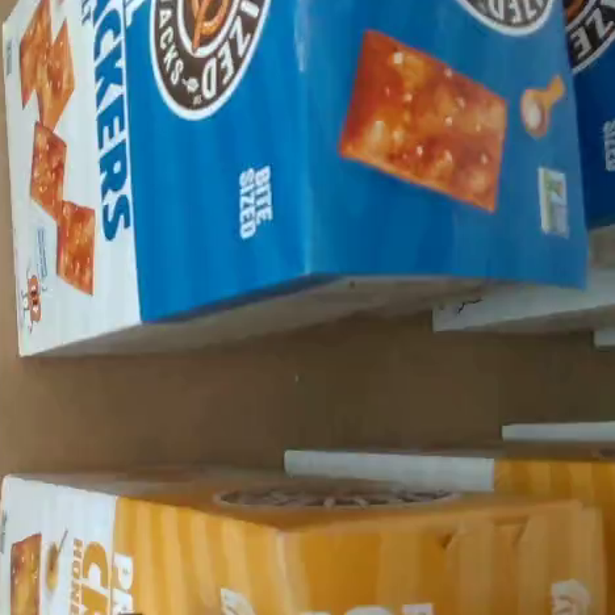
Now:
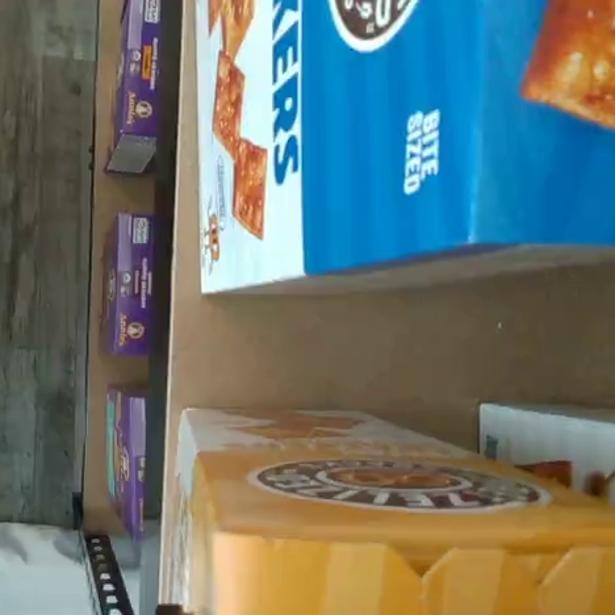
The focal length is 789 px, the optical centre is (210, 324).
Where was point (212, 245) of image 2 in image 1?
[32, 306]
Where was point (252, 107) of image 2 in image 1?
[76, 171]
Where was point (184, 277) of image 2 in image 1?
[0, 341]
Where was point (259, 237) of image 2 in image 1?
[88, 292]
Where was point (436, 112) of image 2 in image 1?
[267, 167]
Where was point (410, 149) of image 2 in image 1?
[244, 200]
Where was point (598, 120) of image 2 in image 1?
[398, 174]
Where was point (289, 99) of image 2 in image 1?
[118, 162]
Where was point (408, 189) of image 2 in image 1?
[244, 234]
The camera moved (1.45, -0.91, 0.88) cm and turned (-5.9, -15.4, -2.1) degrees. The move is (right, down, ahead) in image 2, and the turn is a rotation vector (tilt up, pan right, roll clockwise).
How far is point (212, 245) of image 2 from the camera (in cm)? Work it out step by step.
Match in image 1: (32, 306)
Lens distortion: small
With the camera's turn undone = (32, 306) rotated by (5.9, 15.4, 2.1) degrees = (249, 223)
Disparity in x = 249 - 212 = 37 px
Pixels from centre = 249 - 210 = 39 px
Depth = (focal length * move right - pixels from centre * move ahead) / disparity = (789 * 1.45 - 39 * 0.88) / 37 = (1144.05 - 34.32) / 37 = 1109.73 / 37 = 30.0 cm
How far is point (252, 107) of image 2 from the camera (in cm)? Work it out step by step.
Match in image 1: (76, 171)
Lens distortion: small
With the camera's turn undone = (76, 171) rotated by (5.9, 15.4, 2.1) degrees = (296, 85)
Disparity in x = 296 - 252 = 44 px
Pixels from centre = 296 - 210 = 86 px
Depth = (focal length * move right - pixels from centre * move ahead) / disparity = (789 * 1.45 - 86 * 0.88) / 44 = (1144.05 - 75.68) / 44 = 1068.37 / 44 = 24.3 cm
